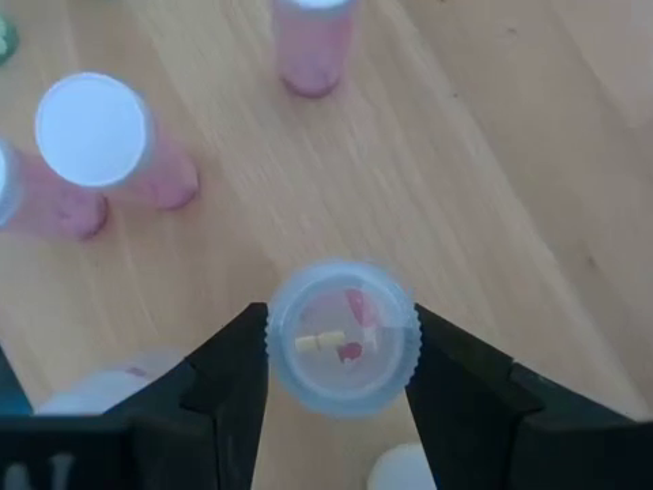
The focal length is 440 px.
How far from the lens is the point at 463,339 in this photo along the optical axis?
8.6 centimetres

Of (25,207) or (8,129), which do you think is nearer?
(25,207)

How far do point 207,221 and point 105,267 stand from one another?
0.042 m

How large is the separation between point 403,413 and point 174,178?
11.5 cm

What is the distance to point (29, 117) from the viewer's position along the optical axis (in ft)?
0.531

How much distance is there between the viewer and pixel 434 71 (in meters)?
0.171

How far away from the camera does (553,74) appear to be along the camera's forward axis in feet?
0.722

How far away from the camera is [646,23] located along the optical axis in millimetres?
223

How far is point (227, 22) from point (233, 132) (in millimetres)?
43

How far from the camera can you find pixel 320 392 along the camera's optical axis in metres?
0.088

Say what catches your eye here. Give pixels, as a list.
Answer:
- clear bottle [343,338]

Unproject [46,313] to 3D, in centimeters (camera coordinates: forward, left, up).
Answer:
(15.8, 10.5, -2.6)

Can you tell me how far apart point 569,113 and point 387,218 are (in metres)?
0.120

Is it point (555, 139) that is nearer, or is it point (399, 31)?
point (399, 31)

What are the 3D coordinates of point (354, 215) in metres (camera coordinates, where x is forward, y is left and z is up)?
(0.166, -0.010, 0.011)

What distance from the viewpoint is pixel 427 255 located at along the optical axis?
167mm

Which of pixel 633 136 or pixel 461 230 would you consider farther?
pixel 633 136

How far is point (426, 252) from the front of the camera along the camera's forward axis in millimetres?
167
